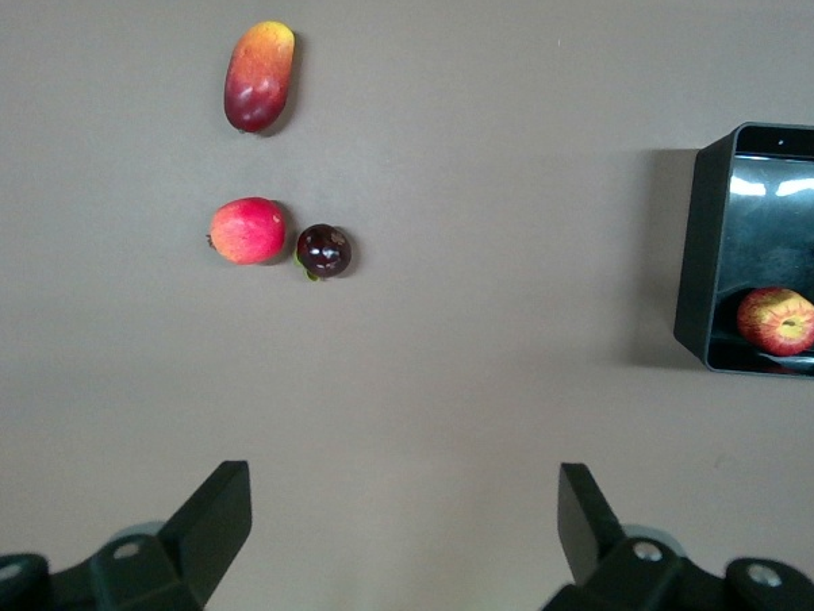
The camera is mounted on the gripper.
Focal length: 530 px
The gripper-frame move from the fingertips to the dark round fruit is 4.5in left, 2.7in up and 16.2in forward.
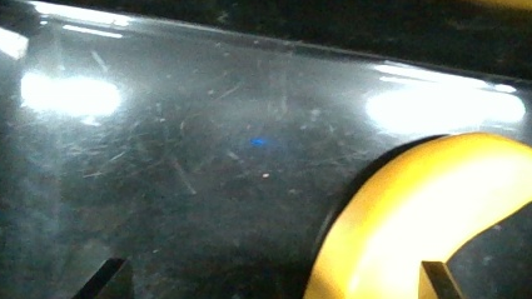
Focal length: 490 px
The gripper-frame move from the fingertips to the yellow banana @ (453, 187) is 2.5in right, 1.3in up and 0.5in forward.
